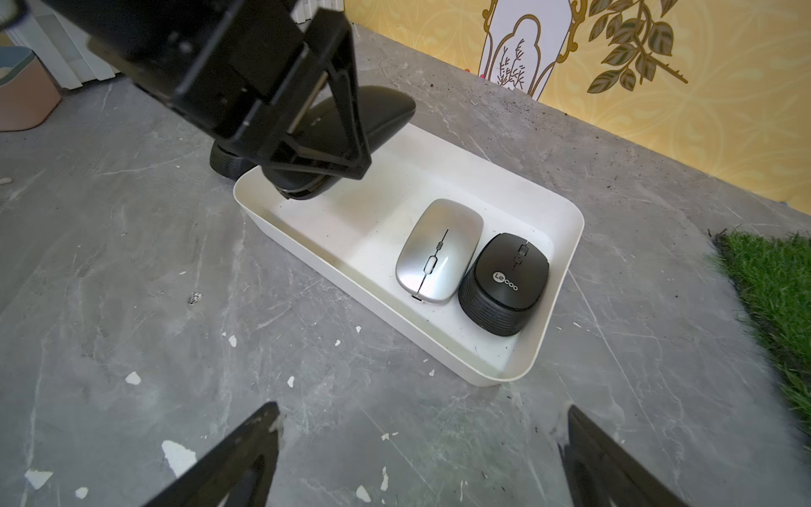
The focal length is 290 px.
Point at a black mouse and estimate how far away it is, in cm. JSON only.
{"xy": [502, 286], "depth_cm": 21.9}
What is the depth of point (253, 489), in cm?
8.3
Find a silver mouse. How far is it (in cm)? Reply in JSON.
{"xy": [435, 257], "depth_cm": 24.3}
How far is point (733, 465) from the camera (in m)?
0.194
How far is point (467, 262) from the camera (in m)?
0.246
